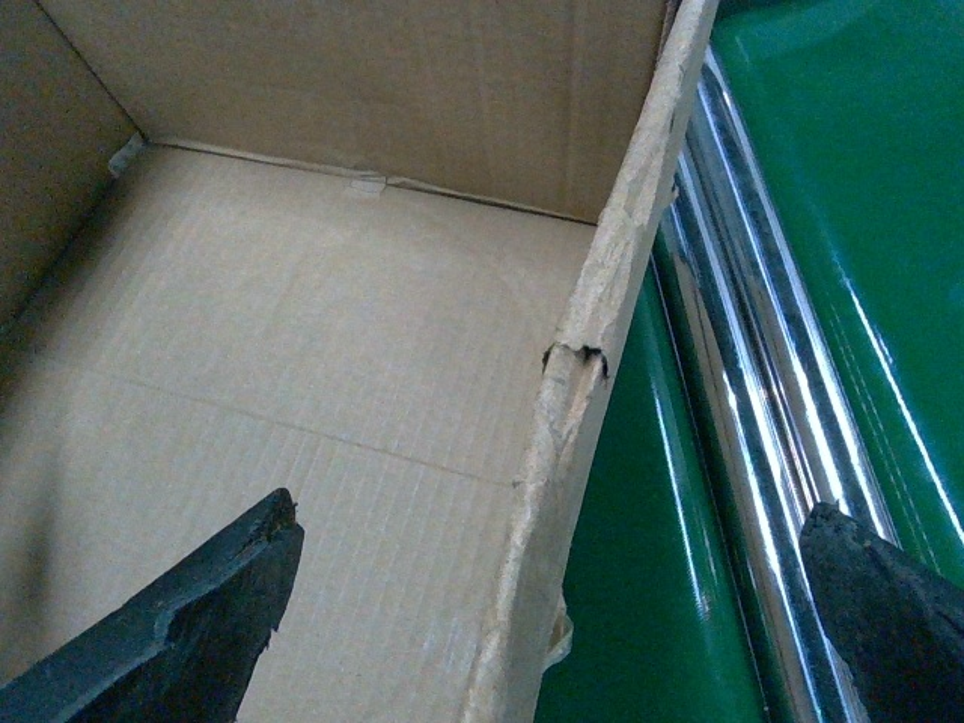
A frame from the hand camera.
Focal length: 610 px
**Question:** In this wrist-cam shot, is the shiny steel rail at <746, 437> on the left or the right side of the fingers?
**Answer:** Right.

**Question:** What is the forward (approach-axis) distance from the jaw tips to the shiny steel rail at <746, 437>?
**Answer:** 0.163m.

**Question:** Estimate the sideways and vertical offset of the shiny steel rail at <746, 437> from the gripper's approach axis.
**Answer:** Right: 0.113m, down: 0.105m.

